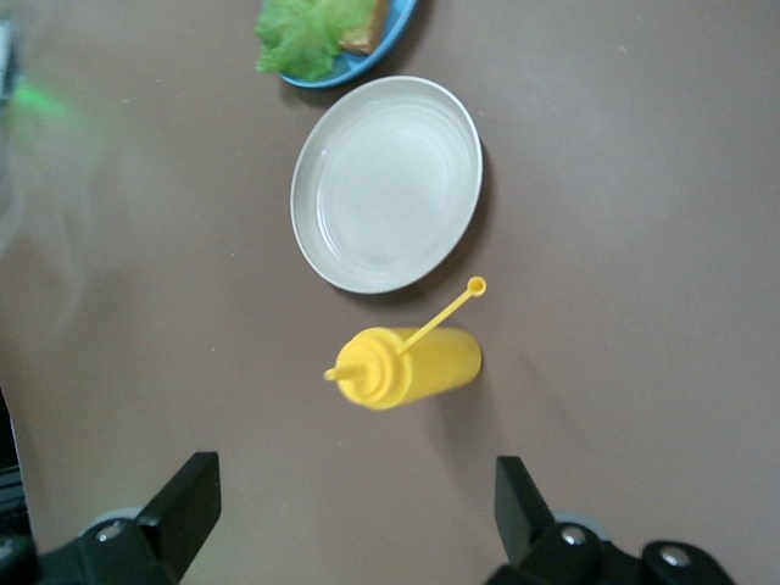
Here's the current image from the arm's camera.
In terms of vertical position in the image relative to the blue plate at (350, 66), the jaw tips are further down.
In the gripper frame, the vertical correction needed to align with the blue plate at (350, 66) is 25.3 cm up.
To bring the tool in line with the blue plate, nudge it left.
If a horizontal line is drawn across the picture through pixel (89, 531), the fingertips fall above it.
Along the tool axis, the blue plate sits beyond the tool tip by 34.4 cm.
